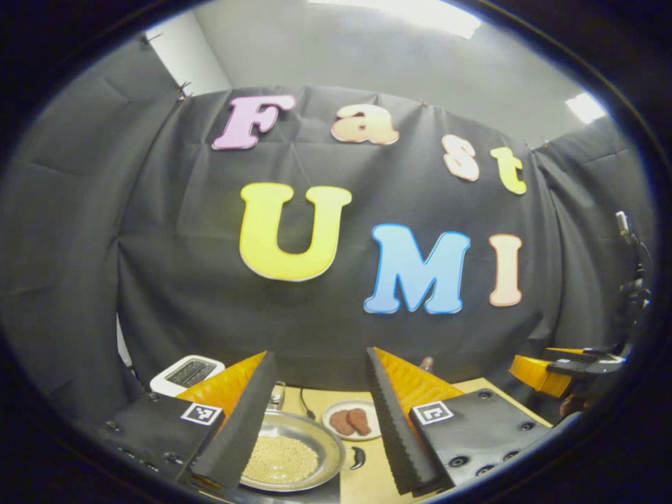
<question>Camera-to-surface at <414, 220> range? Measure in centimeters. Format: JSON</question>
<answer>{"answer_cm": 70.7}</answer>
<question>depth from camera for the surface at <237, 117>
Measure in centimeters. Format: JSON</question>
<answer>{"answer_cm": 70.1}</answer>
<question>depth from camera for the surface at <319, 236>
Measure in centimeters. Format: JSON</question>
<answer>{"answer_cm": 67.4}</answer>
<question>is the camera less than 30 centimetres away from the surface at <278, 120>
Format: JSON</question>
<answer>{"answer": false}</answer>
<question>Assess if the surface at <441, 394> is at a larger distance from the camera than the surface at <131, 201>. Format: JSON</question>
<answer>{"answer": false}</answer>
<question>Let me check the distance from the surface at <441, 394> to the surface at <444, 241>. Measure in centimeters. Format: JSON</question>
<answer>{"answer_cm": 71.8}</answer>
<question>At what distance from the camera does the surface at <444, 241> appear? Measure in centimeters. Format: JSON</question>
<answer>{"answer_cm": 70.3}</answer>
